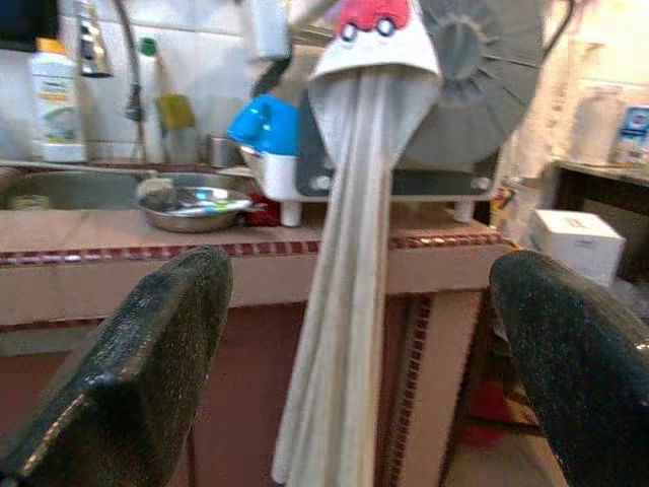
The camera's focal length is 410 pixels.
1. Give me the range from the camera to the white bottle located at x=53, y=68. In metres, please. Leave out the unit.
0.751
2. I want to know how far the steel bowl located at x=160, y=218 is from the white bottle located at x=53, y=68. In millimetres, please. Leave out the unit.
499
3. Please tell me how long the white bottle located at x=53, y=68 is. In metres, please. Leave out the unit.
0.225
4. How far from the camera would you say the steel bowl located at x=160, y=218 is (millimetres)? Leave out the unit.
486
